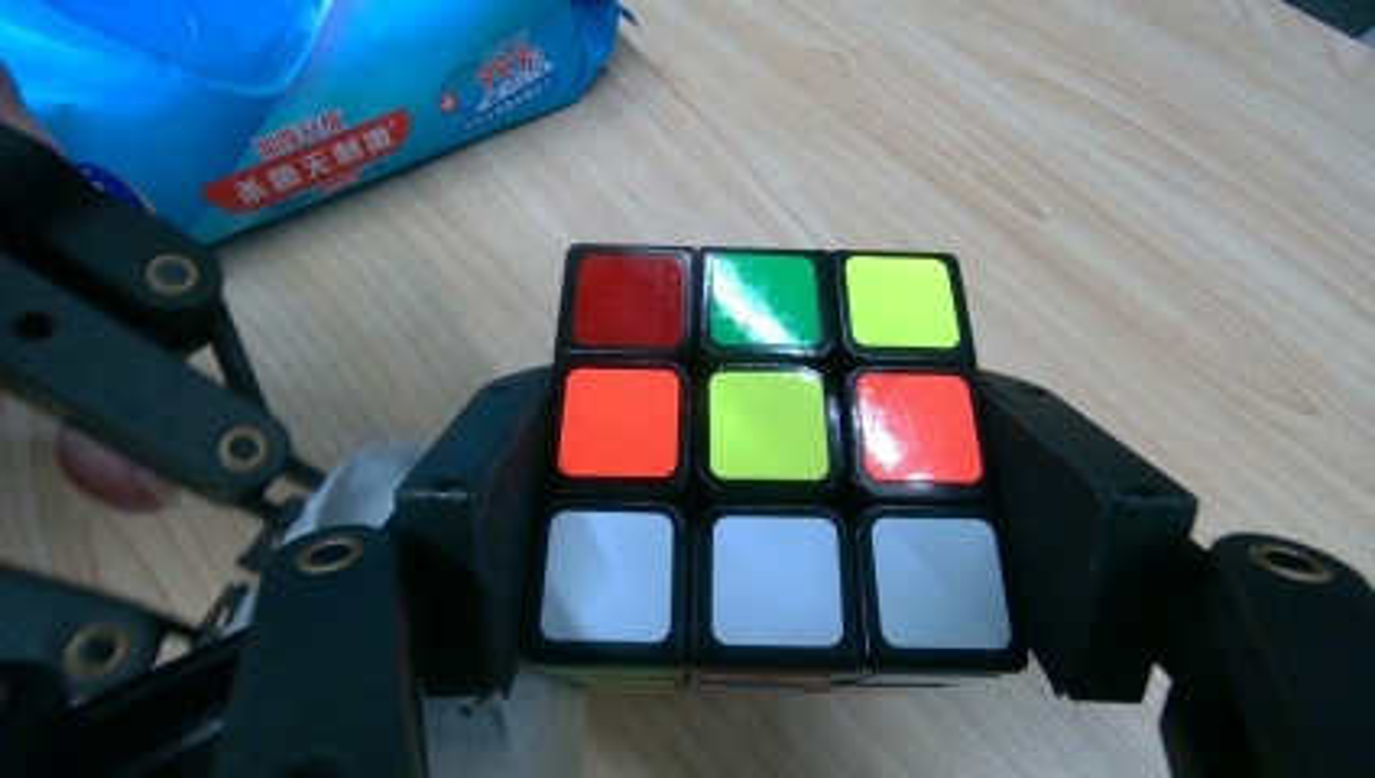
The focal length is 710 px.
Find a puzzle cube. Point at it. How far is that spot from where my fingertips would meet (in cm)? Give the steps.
Where the fingertips would meet: pixel (742, 429), depth: about 11.2 cm
Puzzle cube: pixel (773, 452), depth: about 7.7 cm
Ahead = object depth - fingertip depth = 7.7 - 11.2 = -3.5 cm
Right of the fingertips: about 0.1 cm
Down from the fingertips: about 0.0 cm
Distance = sqrt(ahead^2 + right^2 + down^2) = sqrt((-3.5)^2 + 0.1^2 + 0.0^2) = 3.5 cm
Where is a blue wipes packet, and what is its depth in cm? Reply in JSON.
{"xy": [325, 98], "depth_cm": 20.0}
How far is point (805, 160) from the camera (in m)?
0.25
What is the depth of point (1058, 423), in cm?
7.4
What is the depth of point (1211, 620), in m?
0.06
